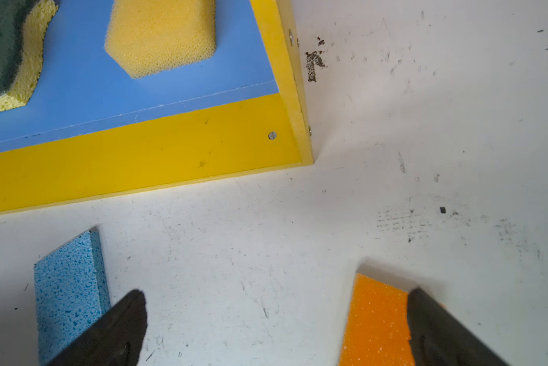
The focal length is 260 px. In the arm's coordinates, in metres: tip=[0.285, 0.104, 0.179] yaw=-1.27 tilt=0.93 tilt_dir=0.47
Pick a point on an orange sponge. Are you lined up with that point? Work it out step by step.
Orange sponge: pixel (378, 327)
Going straight down, the gripper lands at: (316, 294)
Gap right in the picture ~ 0.049 m
Gap up in the picture ~ -0.020 m
Picture right, in the arm's axes = (cos(yaw), sin(yaw)) = (cos(-1.27), sin(-1.27)) = (0.296, -0.955)
Picture up, in the arm's axes = (-sin(yaw), cos(yaw)) = (0.955, 0.296)
Move = gap right * picture right + gap up * picture up = 0.049 * (0.296, -0.955) + (-0.020) * (0.955, 0.296) = (-0.005, -0.053) m
Target = tip + move = (0.285, 0.104) + (-0.005, -0.053) = (0.280, 0.051) m
Distance to move = sqrt((-0.005)**2 + (-0.053)**2) = 0.053 m
Lined up (within 0.02 m)? 0.053 >= 0.02, so no
